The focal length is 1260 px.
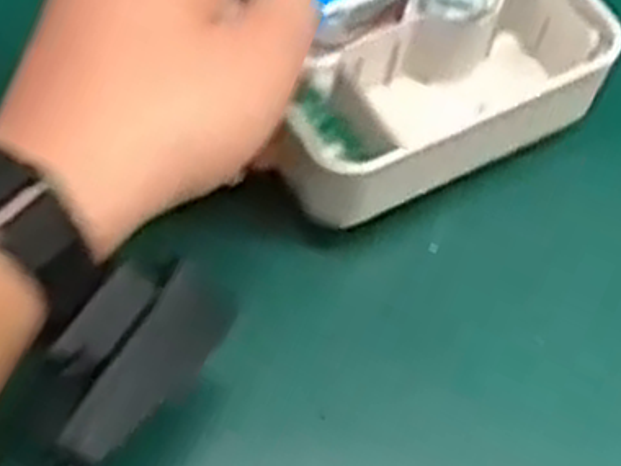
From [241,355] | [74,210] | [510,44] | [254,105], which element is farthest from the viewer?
[510,44]

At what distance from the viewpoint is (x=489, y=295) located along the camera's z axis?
0.48 meters

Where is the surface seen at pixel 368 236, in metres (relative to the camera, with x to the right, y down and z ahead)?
(0.021, 0.001, 0.469)

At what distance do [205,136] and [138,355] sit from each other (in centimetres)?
6.8

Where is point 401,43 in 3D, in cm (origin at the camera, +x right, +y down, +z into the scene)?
(3.3, -6.9, 46.1)

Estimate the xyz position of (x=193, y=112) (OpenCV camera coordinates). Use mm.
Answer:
(-35, -36, 372)

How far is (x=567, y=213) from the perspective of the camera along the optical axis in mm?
489

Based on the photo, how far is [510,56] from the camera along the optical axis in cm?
49.5

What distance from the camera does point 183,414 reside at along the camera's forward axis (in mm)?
436

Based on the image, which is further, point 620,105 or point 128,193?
point 620,105

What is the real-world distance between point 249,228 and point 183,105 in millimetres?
90

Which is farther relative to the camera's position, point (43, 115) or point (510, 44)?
point (510, 44)

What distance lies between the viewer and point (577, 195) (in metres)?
0.49

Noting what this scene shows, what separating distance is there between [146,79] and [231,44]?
0.102 ft

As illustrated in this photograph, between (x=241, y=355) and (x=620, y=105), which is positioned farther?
(x=620, y=105)

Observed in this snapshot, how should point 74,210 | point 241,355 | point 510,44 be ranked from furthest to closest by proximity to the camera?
1. point 510,44
2. point 241,355
3. point 74,210

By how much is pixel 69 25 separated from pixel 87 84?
1.14 inches

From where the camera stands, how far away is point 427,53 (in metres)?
0.47

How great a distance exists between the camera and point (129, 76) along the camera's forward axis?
370mm

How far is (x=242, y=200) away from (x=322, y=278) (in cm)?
4.2

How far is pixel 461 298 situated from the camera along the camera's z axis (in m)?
0.48

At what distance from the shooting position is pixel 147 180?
363 mm

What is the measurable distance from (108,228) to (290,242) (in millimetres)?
110
